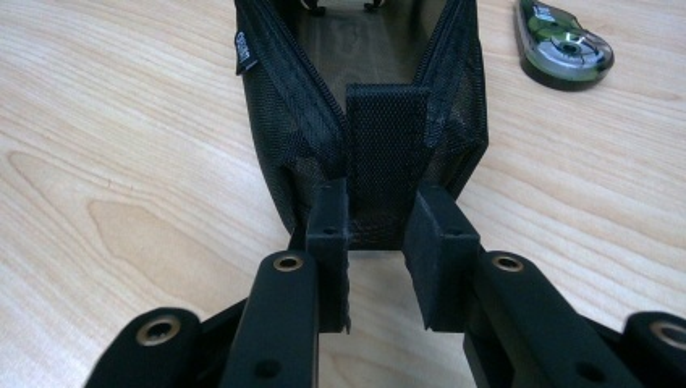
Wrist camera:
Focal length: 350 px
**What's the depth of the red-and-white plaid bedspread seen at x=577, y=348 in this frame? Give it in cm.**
No red-and-white plaid bedspread visible.

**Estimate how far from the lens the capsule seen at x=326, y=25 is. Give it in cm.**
Not in frame.

